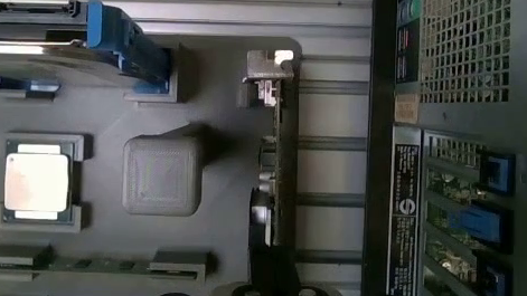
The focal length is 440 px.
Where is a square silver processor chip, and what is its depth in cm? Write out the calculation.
Location: (36, 177)
Edge pixels: (36, 153), (36, 218)
Span in the image = 218 - 153 = 65 px
True span ≈ 4.3 cm
Distance from the camera = focal length * true span / span in the image = 440 * 4.3 / 65 = 29.1 cm
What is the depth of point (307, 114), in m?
0.309
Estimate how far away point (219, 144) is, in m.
0.303
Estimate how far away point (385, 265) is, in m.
0.288
